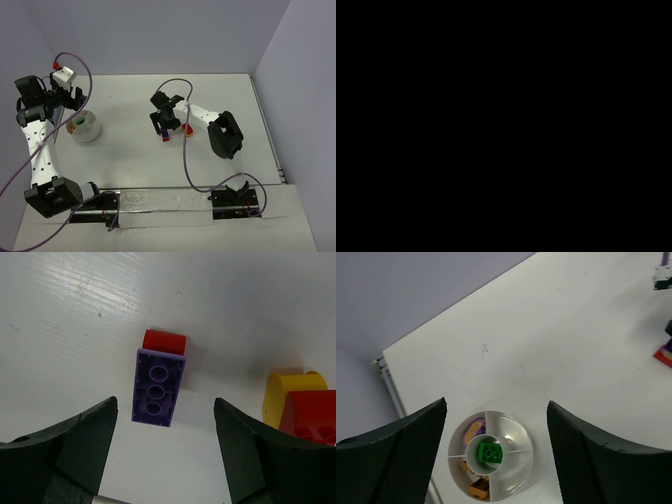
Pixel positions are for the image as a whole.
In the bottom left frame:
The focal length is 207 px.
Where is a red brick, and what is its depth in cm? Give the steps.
Pixel: (165, 342)
Endpoints: (144, 338), (185, 345)
Apparent size = sqrt((185 - 144)**2 + (345 - 338)**2) = 42 px
True size ~ 3.0 cm
Depth = focal length * true size / apparent size = 207 * 3.0 / 42 = 14.8 cm
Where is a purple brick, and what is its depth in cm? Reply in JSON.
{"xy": [156, 387], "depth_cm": 14.7}
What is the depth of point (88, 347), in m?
0.17
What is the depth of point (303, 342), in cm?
16.2
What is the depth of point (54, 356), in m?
0.18
